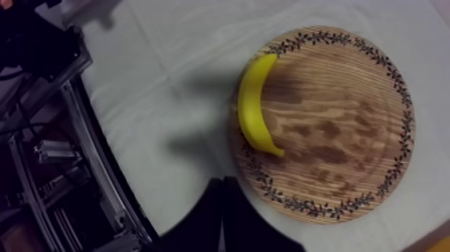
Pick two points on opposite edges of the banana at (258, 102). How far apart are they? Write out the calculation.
Real size ≈ 12.8 cm
Edges: (255, 60), (262, 151)
Apparent size = √((262 − 255)² + (151 − 60)²) = 91 px
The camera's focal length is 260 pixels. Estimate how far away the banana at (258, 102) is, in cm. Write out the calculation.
Depth = focal length × real size / apparent size = 260 × 12.8 / 91 = 36.6 cm
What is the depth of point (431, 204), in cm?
34.9
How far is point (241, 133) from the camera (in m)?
0.37
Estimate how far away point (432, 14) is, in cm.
38.0
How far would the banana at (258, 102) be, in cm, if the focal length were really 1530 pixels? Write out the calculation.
Depth = focal length × real size / apparent size = 1530 × 12.8 / 91 = 215.2 cm
